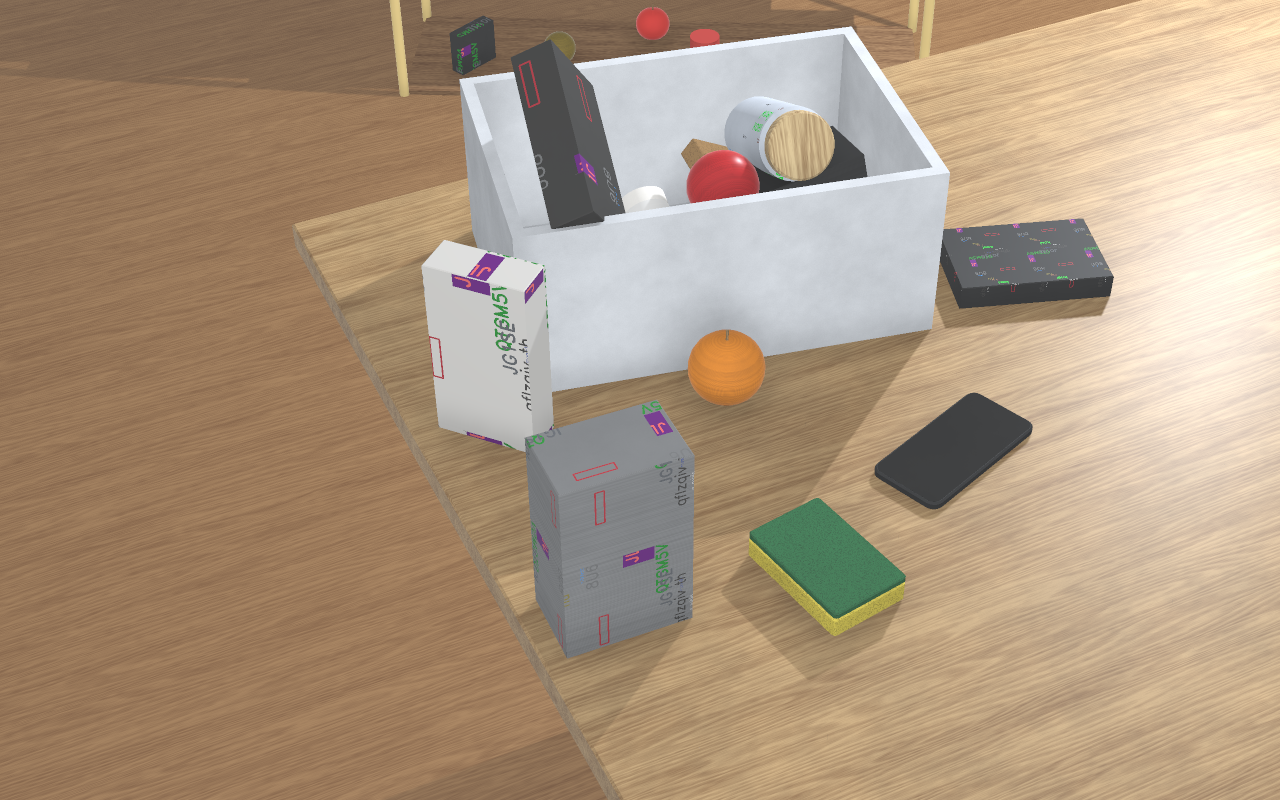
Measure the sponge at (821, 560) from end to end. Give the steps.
Physical size ≈ 11.2 cm
Endpoints: (777, 517), (876, 612)
Size in pixels = sqrt((876 - 777)^2 + (612 - 517)^2) = 137 px
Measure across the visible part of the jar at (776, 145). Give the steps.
Physical size ≈ 6.2 cm
Endpoints: (768, 172), (790, 104)
Size in pixels = sqrt((790 - 768)^2 + (172 - 104)^2) = 71 px
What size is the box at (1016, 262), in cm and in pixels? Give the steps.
Physical size ≈ 15.0 cm
Endpoints: (943, 269), (1102, 256)
Size in pixels = sqrt((1102 - 943)^2 + (269 - 256)^2) = 160 px
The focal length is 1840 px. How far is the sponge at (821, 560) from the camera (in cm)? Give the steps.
Depth = focal length * physical size / size in pixels = 1840 * 11.2 / 137 = 150.4 cm
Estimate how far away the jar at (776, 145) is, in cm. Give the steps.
Depth = focal length * physical size / size in pixels = 1840 * 6.2 / 71 = 160.7 cm
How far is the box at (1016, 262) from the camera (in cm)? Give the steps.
Depth = focal length * physical size / size in pixels = 1840 * 15.0 / 160 = 172.5 cm
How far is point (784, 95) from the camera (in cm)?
178.4
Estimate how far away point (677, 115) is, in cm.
176.9
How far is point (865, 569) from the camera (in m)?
1.418
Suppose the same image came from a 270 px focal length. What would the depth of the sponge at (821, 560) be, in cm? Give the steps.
Depth = focal length * physical size / size in pixels = 270 * 11.2 / 137 = 22.1 cm
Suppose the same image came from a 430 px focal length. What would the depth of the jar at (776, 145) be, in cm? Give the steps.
Depth = focal length * physical size / size in pixels = 430 * 6.2 / 71 = 37.5 cm
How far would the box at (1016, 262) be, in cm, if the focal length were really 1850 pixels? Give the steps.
Depth = focal length * physical size / size in pixels = 1850 * 15.0 / 160 = 173.4 cm
